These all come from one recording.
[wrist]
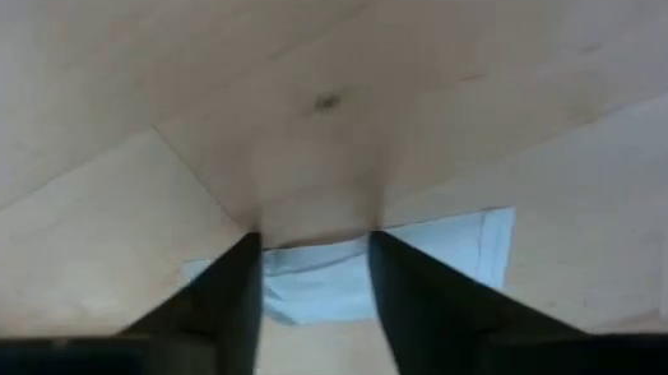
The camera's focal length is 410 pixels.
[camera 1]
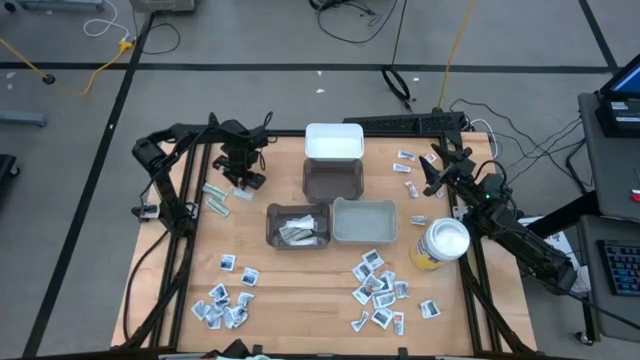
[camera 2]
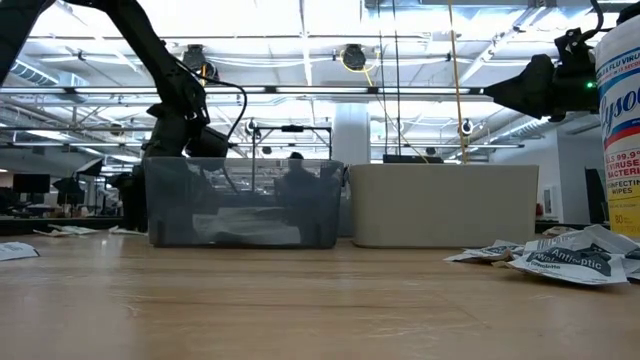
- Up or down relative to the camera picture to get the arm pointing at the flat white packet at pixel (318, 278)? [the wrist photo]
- Down.
